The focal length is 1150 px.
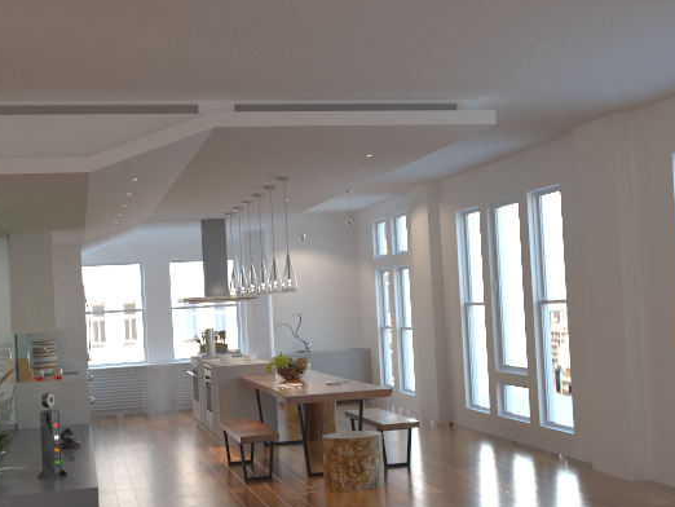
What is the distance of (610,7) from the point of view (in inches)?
203

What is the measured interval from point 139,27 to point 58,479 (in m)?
3.63

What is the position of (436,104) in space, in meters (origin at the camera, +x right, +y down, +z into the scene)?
(0.65, -0.97, 7.46)

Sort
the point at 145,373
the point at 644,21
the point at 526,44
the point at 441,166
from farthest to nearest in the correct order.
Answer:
the point at 145,373 → the point at 441,166 → the point at 526,44 → the point at 644,21

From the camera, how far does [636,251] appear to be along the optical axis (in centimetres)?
833

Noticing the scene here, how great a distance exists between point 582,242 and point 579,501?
222cm

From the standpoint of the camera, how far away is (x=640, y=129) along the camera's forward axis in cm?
820

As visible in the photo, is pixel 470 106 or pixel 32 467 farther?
pixel 32 467

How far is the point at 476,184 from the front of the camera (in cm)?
1169

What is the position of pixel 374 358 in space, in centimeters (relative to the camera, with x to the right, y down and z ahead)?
(52, 149, 1614)

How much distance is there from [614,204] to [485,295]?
3.32 meters

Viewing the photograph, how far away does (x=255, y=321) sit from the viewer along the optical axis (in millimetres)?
16867

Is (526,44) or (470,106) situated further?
(470,106)

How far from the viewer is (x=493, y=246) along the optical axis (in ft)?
37.5

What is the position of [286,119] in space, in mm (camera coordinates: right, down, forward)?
(-309, -818, 7063)

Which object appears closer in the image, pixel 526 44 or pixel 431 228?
pixel 526 44

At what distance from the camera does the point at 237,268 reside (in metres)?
17.0

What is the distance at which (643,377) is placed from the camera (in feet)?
27.3

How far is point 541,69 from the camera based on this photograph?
21.4 ft

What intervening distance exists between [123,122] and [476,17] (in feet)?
8.54

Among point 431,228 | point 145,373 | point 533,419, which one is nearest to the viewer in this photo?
point 533,419

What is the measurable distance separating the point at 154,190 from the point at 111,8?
520 cm

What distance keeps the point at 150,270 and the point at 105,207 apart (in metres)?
7.00
